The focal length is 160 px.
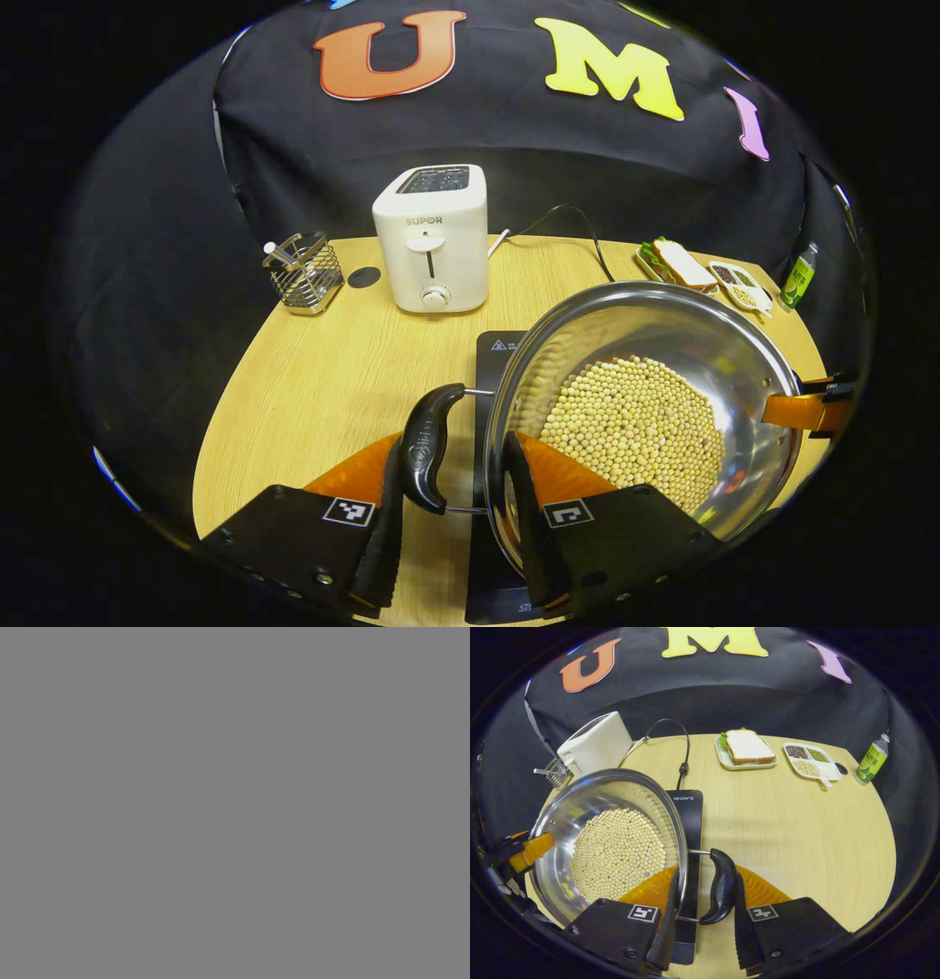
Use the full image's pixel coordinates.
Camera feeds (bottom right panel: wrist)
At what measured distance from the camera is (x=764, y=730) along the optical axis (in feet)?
1.790

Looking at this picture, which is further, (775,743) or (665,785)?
(775,743)

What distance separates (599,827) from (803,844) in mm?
356

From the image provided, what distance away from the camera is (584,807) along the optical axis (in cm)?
20.8

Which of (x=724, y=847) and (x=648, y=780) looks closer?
(x=648, y=780)

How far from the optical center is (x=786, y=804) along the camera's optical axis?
0.300 metres

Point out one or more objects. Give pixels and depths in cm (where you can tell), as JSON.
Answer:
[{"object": "induction cooktop", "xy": [689, 832], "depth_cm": 22.2}, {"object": "divided dish", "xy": [811, 761], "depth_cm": 34.9}, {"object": "sandwich tray", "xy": [727, 761], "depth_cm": 37.5}, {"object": "beans", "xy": [617, 854], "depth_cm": 18.6}, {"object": "desk", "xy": [807, 837], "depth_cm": 25.0}, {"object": "bottle", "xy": [872, 759]}]

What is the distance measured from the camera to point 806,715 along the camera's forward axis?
45.1 cm

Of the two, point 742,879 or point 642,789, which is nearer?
point 742,879

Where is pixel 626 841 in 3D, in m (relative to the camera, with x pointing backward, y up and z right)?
(-0.196, -0.061, -0.110)

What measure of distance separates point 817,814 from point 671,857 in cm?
30.3

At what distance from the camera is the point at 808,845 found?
0.240 metres

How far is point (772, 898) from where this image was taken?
0.248ft

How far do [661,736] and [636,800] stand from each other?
42.4cm

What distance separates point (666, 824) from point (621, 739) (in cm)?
41.4

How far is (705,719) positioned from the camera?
0.521 meters

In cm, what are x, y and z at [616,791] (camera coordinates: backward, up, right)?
(-20.7, 1.9, -12.9)

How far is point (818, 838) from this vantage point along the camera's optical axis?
24.5 centimetres
